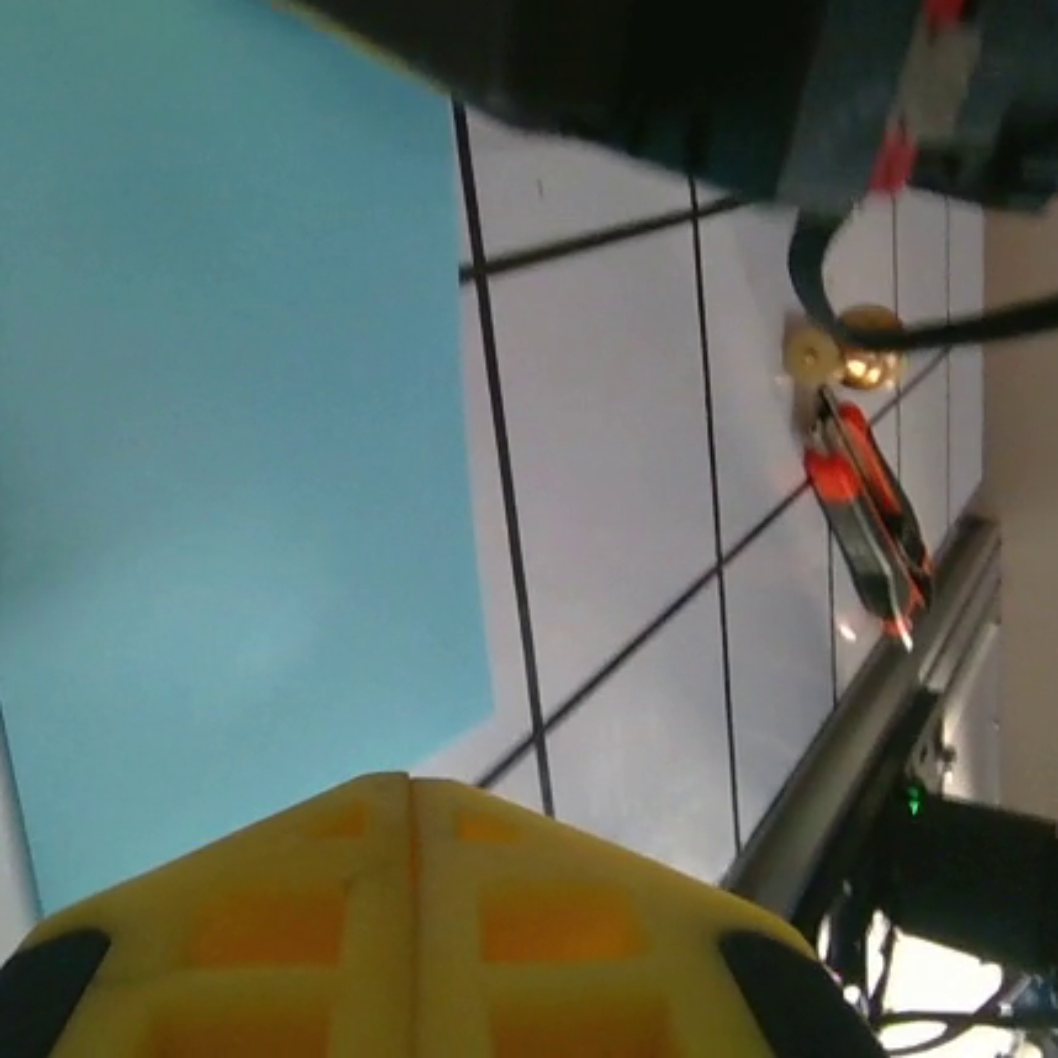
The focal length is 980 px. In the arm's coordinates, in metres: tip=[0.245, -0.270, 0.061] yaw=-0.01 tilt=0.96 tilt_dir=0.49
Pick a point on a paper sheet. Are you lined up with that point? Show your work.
Paper sheet: pixel (193, 418)
Going straight down, the gripper lands at: (86, 719)
Offset right in the picture ≈ 0.018 m
Offset up in the picture ≈ 0.039 m
Picture right, in the arm's axes = (cos(yaw), sin(yaw)) = (cos(-0.01), sin(-0.01)) = (1.000, -0.010)
Picture up, in the arm's axes = (-sin(yaw), cos(yaw)) = (0.010, 1.000)
Move = offset right × picture right + offset up × picture up = 0.018 × (1.000, -0.010) + 0.039 × (0.010, 1.000) = (0.018, 0.039) m
New position = tip + move = (0.245, -0.270) + (0.018, 0.039) = (0.263, -0.231) m
Length of the move = √(0.018² + 0.039²) = 0.043 m
Lined up (within 0.02 m)? 0.043 ≥ 0.02, so no
